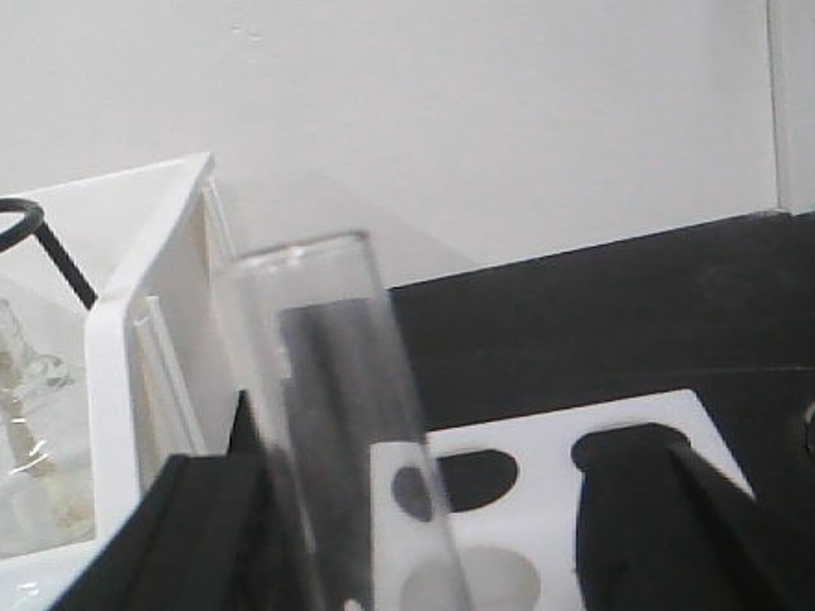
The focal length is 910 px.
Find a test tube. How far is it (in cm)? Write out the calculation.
Pixel: (354, 474)
Edges: (288, 523), (440, 482)
Span in pixels = sqrt((440 - 288)^2 + (523 - 482)^2) = 157 px
True span ≈ 1.8 cm
Depth = focal length * true span / span in pixels = 910 * 1.8 / 157 = 10.4 cm
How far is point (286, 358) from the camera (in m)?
0.096
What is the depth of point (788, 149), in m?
0.503
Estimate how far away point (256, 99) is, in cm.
48.9
